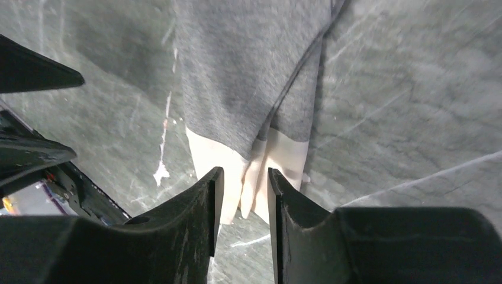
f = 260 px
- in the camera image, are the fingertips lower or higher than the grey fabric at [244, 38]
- Lower.
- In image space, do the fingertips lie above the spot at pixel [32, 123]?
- No.
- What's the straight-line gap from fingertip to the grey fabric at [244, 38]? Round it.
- About 7 centimetres.
